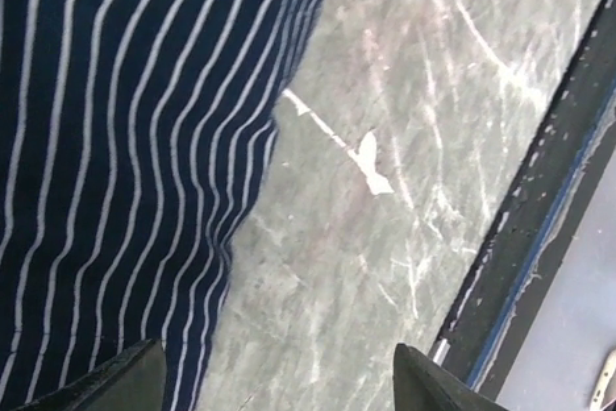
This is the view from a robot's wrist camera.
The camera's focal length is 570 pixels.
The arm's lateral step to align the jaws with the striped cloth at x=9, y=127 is 5.5 cm to the left.
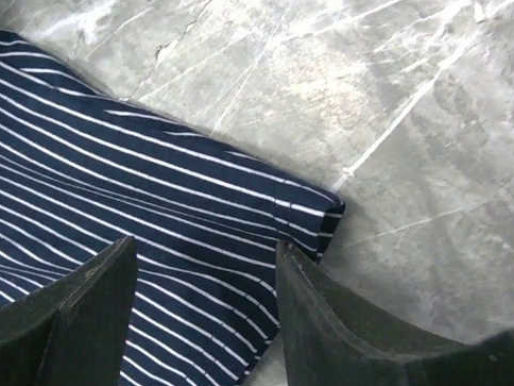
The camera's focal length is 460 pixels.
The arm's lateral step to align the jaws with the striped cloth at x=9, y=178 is 8.8 cm to the left.
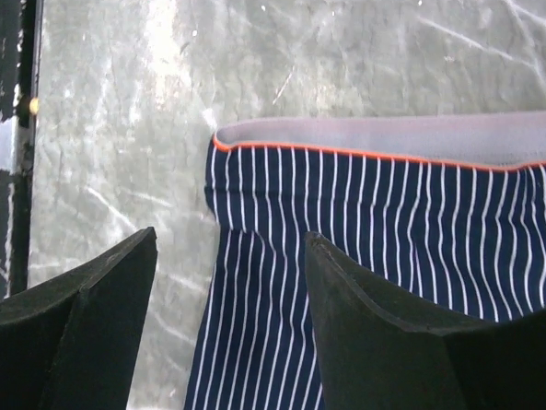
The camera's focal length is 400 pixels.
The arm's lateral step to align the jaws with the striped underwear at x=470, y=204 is 11.5 cm to the right.
